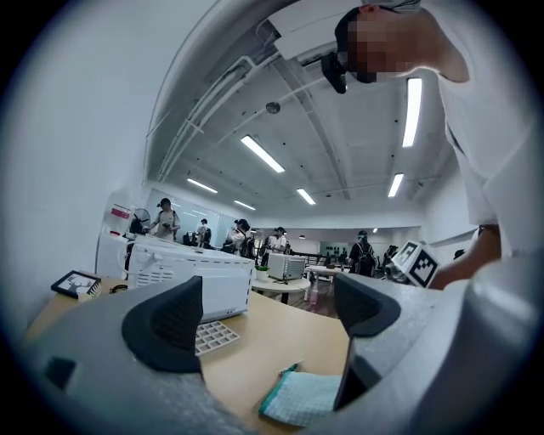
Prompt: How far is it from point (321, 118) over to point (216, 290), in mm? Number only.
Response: 2987

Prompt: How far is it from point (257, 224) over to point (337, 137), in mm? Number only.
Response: 5053

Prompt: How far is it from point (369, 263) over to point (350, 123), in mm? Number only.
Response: 2677

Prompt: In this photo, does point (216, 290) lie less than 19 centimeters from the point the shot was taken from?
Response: nope

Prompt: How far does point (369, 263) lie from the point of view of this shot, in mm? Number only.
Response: 1759

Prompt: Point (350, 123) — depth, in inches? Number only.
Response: 80.2

